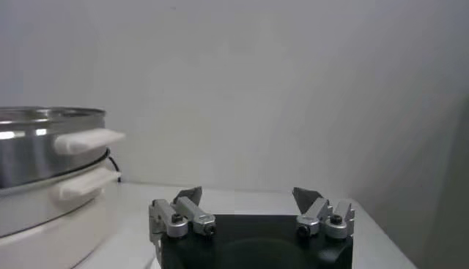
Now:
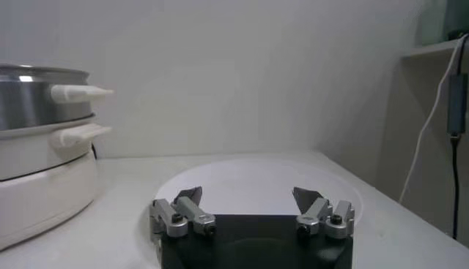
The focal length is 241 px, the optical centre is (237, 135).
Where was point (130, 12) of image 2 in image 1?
[162, 40]
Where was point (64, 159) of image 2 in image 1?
[65, 210]
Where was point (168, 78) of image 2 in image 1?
[196, 107]
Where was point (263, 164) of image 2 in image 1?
hidden
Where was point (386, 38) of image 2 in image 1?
[454, 74]
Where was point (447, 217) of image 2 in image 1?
out of view
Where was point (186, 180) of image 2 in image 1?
hidden
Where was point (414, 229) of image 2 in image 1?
out of view
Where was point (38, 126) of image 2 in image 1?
[37, 181]
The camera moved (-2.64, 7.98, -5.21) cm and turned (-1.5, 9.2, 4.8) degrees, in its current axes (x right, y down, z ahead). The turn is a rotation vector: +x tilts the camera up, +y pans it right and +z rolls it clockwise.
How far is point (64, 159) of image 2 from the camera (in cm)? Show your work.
Same point in image 1: (65, 210)
Lens distortion: small
Without the rotation = (65, 210) rotated by (1.5, -9.2, -4.8) degrees = (9, 231)
Parallax in y = 231 − 159 = 72 px
Pixels from centre = 231 − 135 = 96 px
Depth = (focal length × move down − pixels from centre × move ahead) / parallax = (241 × 7.98 − 96 × (-5.21)) / 72 = (1923.18 − (-500.16)) / 72 = 2423.34 / 72 = 33.7 cm
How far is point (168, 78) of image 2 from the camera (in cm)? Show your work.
Same point in image 1: (196, 107)
Lens distortion: small
Without the rotation = (196, 107) rotated by (1.5, -9.2, -4.8) degrees = (152, 105)
Parallax in y = 105 − 78 = 27 px
Pixels from centre = 105 − 135 = -30 px
Depth = (focal length × move down − pixels from centre × move ahead) / parallax = (241 × 7.98 − (-30) × (-5.21)) / 27 = (1923.18 − 156.3) / 27 = 1766.88 / 27 = 65.4 cm
